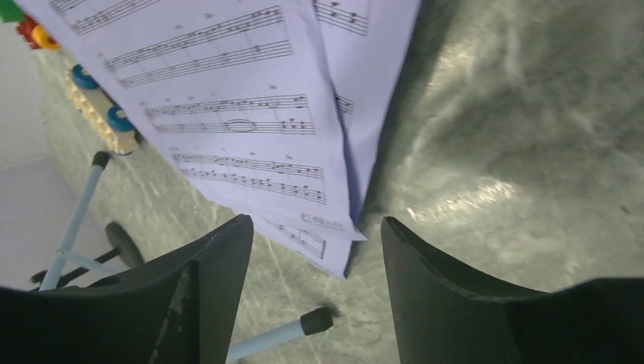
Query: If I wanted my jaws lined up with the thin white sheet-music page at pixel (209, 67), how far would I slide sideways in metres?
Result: left by 0.065
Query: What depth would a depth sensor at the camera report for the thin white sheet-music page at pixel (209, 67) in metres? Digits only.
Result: 0.196
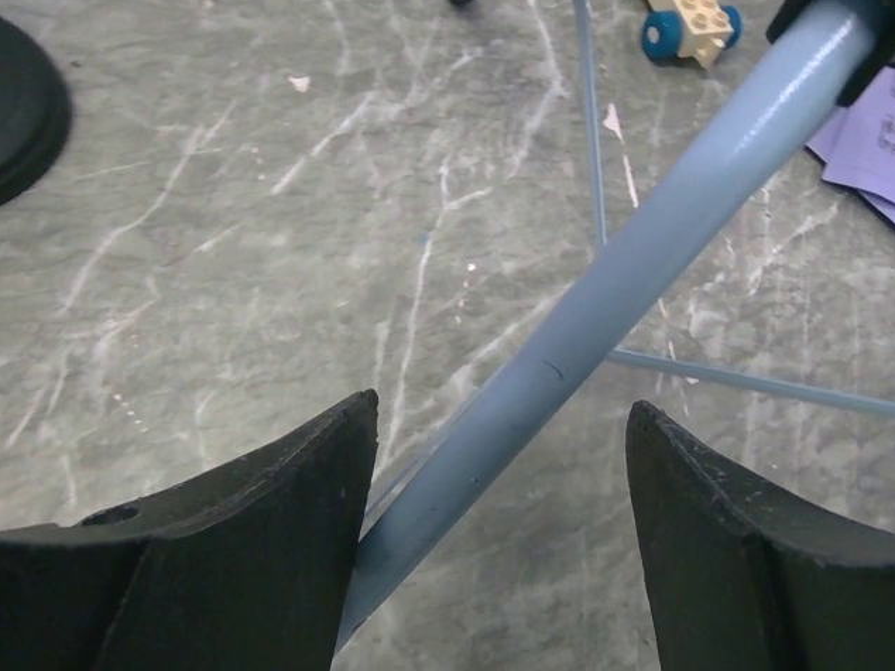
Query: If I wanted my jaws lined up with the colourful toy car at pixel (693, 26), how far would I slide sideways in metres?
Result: right by 0.106
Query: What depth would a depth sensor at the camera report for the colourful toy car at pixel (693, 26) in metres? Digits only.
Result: 0.374
